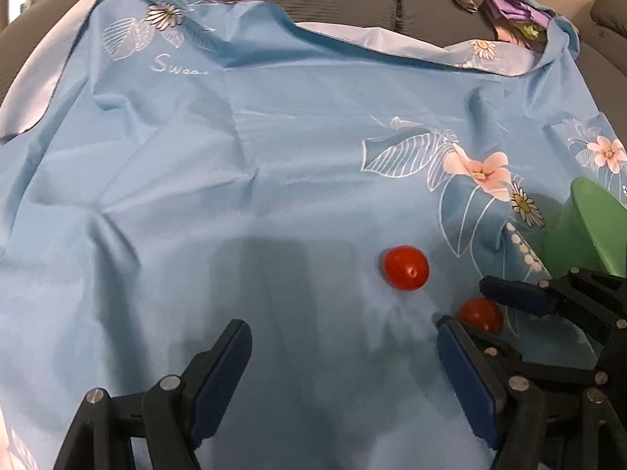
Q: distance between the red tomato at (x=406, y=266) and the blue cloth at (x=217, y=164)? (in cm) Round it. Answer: 14
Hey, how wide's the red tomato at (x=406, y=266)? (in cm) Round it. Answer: 3
